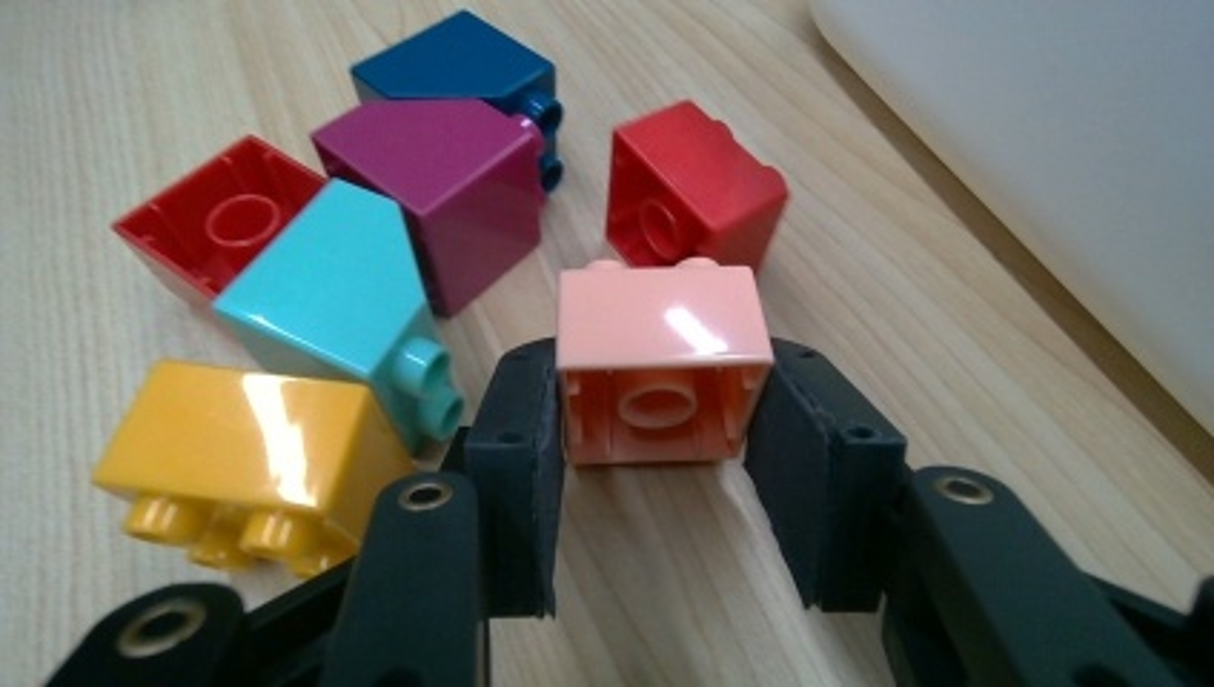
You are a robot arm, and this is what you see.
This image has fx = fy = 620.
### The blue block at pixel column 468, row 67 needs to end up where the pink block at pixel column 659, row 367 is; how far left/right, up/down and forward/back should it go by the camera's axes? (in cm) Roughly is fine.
Right: 4 centimeters; down: 6 centimeters; back: 5 centimeters

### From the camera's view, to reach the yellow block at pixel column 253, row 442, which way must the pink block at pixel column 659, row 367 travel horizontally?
Left

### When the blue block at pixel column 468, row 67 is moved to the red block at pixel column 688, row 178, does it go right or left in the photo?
Right

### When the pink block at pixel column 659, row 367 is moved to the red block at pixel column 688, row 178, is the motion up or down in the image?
Up

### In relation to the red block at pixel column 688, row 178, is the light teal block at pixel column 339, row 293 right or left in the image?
Left

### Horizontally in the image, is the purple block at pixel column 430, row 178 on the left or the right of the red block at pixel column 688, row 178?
Left

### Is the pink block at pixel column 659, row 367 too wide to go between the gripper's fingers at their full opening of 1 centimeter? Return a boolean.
True

